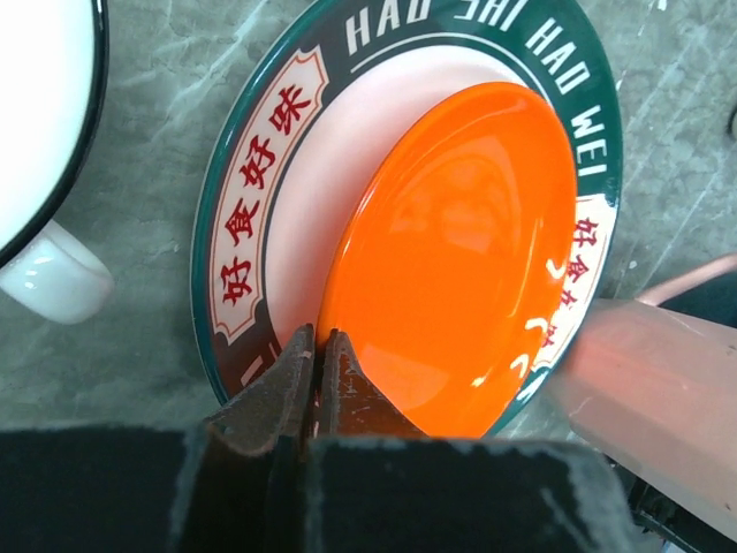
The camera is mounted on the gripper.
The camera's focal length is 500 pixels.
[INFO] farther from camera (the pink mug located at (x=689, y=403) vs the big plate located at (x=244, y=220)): The pink mug
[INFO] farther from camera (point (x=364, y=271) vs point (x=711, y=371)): Point (x=711, y=371)
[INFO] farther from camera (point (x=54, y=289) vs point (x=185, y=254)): Point (x=185, y=254)
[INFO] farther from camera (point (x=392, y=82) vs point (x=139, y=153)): Point (x=392, y=82)
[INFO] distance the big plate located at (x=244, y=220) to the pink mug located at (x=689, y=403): 188 millimetres
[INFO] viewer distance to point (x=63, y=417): 147 millimetres
